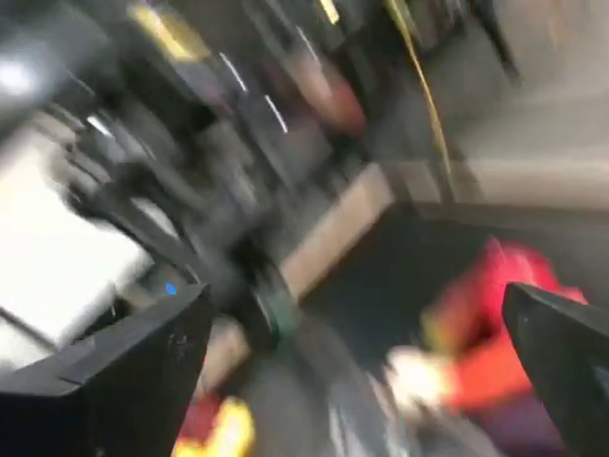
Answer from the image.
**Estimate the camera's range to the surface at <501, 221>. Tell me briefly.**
The z-distance from the camera to the surface at <501, 221> is 47.7 cm.

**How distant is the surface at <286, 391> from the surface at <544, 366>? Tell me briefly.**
The surface at <544, 366> and the surface at <286, 391> are 50.5 cm apart.

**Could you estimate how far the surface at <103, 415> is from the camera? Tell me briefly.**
The range from the camera to the surface at <103, 415> is 6.5 cm.

